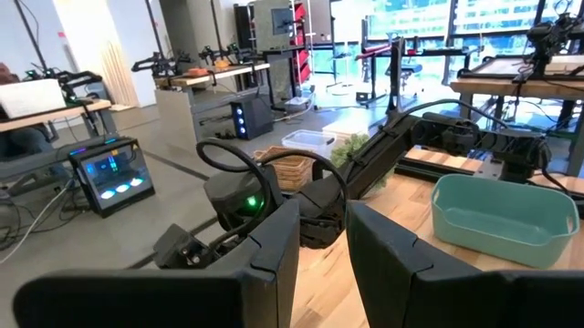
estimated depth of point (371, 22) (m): 4.7
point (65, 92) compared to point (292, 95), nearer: point (65, 92)
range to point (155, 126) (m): 4.7
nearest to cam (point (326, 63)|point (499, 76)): point (499, 76)
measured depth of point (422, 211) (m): 0.6
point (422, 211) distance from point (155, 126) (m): 4.9
